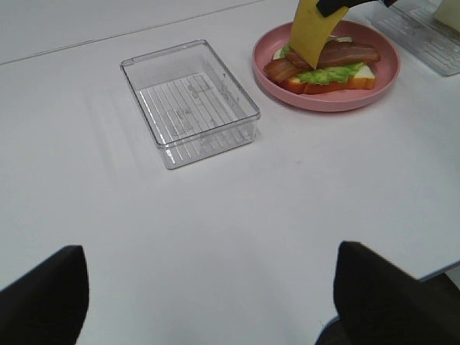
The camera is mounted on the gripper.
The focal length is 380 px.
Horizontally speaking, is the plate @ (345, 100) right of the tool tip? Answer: Yes
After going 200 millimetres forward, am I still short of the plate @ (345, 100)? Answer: Yes
